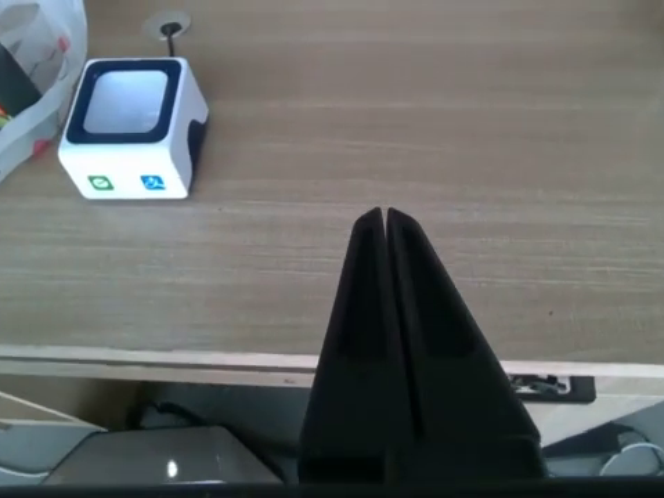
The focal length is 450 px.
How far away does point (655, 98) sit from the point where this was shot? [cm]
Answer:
46.8 centimeters
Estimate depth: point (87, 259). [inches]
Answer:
15.1 inches
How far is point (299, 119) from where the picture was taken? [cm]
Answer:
46.3 centimeters
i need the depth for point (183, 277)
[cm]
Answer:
36.9 centimeters
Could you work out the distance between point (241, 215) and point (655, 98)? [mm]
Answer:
452 millimeters
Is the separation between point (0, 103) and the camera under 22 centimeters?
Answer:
nope
